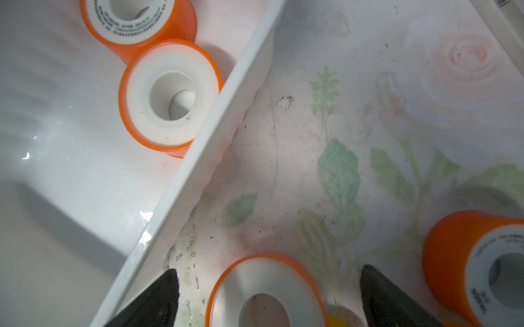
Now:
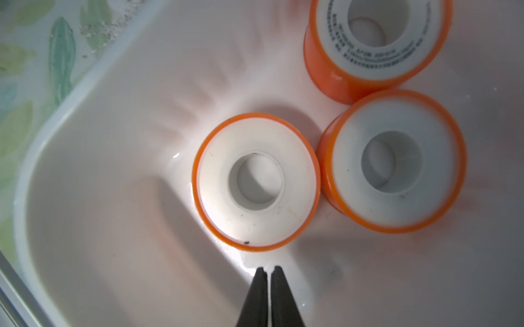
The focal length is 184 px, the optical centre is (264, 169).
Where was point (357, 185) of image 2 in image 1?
[150, 120]
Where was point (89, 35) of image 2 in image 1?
out of view
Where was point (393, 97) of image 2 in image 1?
[156, 49]
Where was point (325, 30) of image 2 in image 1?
[95, 19]
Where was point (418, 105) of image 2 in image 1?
[176, 49]
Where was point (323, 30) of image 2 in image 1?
[93, 20]
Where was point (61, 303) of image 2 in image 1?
out of view
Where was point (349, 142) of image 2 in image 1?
[135, 91]
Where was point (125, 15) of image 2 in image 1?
out of view
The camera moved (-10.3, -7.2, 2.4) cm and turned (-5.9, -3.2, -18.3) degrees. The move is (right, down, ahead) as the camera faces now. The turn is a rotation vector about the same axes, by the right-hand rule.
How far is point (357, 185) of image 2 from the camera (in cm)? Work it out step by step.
Same point in image 1: (150, 120)
Lens distortion: small
Corrected for the turn = (150, 120) rotated by (5.9, 3.2, 18.3) degrees = (183, 69)
Parallax in x = 183 - 357 = -174 px
Pixels from centre = 183 - 264 = -81 px
Depth = (focal length · move right - pixels from centre · move ahead) / parallax = (184 · (-10.3) - (-81) · 2.4) / (-174) = (-1895.2 - (-194.4)) / (-174) = -1700.8 / (-174) = 9.8 cm
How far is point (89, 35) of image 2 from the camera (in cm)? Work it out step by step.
Same point in image 1: out of view, so can't triangulate
Depth by eye ≈ 14.1 cm
